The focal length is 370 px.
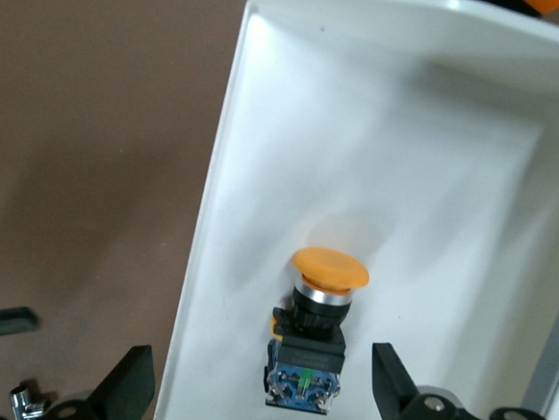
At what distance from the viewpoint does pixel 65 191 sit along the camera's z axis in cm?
39.2

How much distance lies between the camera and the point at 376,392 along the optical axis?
0.14 meters

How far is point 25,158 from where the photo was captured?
15.14 inches

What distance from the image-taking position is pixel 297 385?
18.5 centimetres

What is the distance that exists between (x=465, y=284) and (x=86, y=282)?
37.9 cm

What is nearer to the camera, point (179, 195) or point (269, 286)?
point (269, 286)

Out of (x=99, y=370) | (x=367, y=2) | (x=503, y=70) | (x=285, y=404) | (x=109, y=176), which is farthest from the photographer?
(x=99, y=370)

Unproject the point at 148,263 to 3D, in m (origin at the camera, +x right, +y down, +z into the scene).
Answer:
(-0.144, 0.059, 0.412)

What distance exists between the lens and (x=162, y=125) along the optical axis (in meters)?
0.39

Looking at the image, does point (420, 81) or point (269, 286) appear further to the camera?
point (269, 286)

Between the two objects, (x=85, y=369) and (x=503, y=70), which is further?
(x=85, y=369)

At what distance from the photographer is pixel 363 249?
194 mm

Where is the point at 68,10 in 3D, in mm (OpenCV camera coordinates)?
(-205, -194, 365)

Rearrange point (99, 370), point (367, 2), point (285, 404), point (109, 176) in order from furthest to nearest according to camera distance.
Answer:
point (99, 370) → point (109, 176) → point (285, 404) → point (367, 2)

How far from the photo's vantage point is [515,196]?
19.3 centimetres

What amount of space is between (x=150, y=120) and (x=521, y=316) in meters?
0.36

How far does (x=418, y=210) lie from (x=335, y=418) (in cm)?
13.3

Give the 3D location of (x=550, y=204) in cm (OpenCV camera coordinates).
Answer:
(14.0, -0.3, 18.8)

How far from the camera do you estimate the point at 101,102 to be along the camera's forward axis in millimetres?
381

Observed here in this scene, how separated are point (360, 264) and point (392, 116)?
74 mm

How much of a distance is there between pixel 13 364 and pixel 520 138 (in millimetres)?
528

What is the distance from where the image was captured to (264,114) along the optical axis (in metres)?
0.18

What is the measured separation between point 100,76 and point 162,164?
0.10 metres
